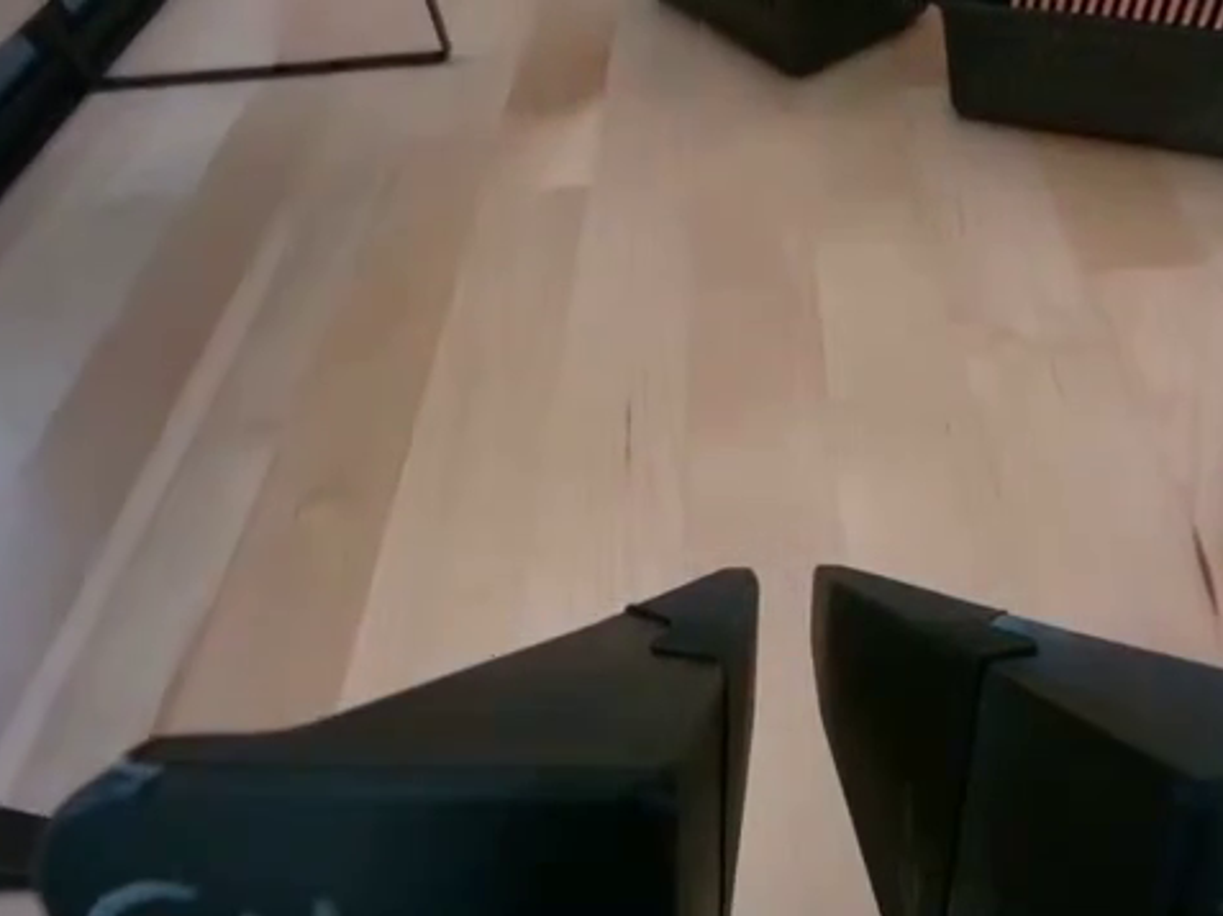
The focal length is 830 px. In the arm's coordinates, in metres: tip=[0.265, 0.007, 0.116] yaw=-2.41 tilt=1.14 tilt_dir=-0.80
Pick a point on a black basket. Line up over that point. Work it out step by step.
Black basket: pixel (1188, 88)
Going straight down, the gripper lands at: (794, 888)
Offset right in the image ≈ 0.168 m
Offset up in the image ≈ 0.256 m
Image right, in the arm's axes = (cos(yaw), sin(yaw)) = (cos(-2.41), sin(-2.41)) = (-0.744, -0.668)
Image up, in the arm's axes = (-sin(yaw), cos(yaw)) = (0.668, -0.744)
Move = offset right · image right + offset up · image up = 0.168 · (-0.744, -0.668) + 0.256 · (0.668, -0.744) = (0.046, -0.303) m
New position = tip + move = (0.265, 0.007) + (0.046, -0.303) = (0.311, -0.296) m
Length of the move = √(0.046² + (-0.303)²) = 0.306 m
Lined up to begin with (within 0.02 m)? 0.306 ≥ 0.02, so no
